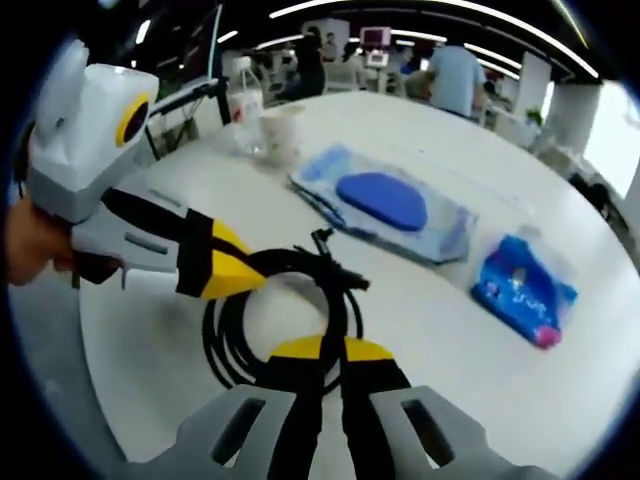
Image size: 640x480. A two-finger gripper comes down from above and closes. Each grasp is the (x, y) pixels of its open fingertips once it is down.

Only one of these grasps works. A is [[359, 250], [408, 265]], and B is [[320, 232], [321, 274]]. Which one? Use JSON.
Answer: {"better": "B", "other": "misses"}

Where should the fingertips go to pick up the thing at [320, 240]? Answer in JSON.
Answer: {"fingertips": [[305, 243], [338, 258]]}

